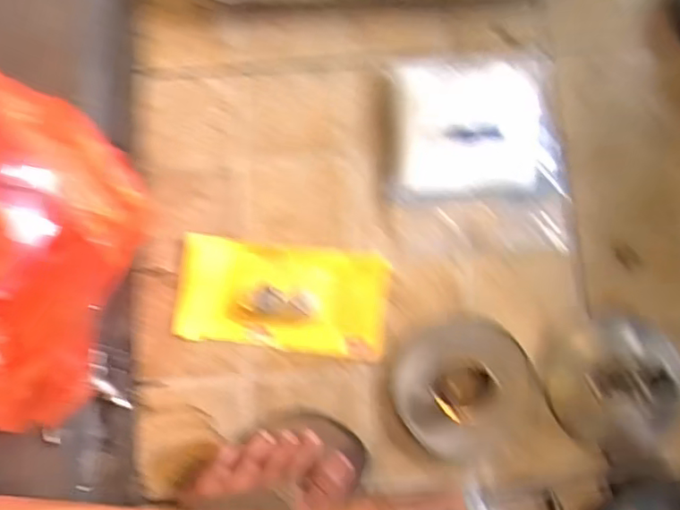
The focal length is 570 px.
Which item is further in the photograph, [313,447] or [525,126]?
[525,126]

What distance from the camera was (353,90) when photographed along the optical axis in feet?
1.825

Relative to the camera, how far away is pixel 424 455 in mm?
475

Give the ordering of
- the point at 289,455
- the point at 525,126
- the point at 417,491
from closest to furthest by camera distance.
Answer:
the point at 417,491 < the point at 289,455 < the point at 525,126

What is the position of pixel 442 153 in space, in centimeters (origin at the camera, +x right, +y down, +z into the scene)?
(9.3, -9.2, 52.2)

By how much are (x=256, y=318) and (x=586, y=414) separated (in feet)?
1.017

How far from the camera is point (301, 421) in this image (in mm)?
486

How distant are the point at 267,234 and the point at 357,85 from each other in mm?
169

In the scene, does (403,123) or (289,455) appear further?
(403,123)

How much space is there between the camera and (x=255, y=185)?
55.0 centimetres

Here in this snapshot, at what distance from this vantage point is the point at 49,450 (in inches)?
18.36

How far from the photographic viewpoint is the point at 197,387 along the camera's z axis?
0.507m

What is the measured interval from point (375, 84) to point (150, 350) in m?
0.324

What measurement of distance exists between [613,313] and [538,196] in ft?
0.402

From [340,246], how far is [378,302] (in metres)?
0.064

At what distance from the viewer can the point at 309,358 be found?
51.0cm

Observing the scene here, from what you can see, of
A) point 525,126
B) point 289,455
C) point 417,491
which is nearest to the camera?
point 417,491

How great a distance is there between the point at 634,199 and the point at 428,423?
0.280 metres

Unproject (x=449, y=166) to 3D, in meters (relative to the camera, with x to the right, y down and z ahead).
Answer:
(0.100, -0.080, 0.522)

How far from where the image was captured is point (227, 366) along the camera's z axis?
51.0cm

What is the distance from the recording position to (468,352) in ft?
1.615

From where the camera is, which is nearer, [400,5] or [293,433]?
[293,433]

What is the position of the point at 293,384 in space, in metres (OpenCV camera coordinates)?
(-0.040, 0.113, 0.504)
